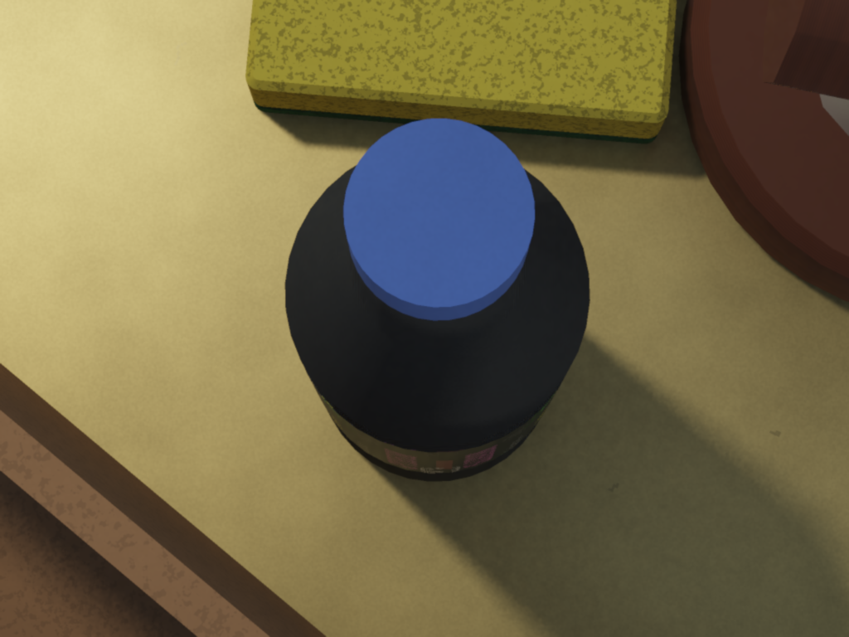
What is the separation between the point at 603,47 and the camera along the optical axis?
1.883ft

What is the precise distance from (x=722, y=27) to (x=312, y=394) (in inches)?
5.42

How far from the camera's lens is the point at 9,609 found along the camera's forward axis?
0.584 meters

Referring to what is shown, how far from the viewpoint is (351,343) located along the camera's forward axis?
1.411 feet

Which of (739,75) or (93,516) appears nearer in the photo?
(93,516)

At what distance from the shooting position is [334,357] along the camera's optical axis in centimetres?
44.0

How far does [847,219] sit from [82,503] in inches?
8.85

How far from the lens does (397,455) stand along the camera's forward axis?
50.7 centimetres

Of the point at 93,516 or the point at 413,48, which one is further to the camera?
the point at 413,48

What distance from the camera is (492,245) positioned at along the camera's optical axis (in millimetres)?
364

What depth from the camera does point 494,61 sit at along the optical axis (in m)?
0.574

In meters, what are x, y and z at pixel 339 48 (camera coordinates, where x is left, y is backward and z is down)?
(0.021, -0.574, -0.067)

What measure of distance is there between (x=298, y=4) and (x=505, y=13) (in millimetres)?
51

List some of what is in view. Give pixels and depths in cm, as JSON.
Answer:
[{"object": "bottle", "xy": [437, 300], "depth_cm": 36.3}]

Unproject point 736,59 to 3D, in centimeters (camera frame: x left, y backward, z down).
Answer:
(-7.6, -56.8, -6.3)

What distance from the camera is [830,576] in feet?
1.927

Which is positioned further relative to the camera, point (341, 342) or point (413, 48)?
point (413, 48)

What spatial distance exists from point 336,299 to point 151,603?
181mm
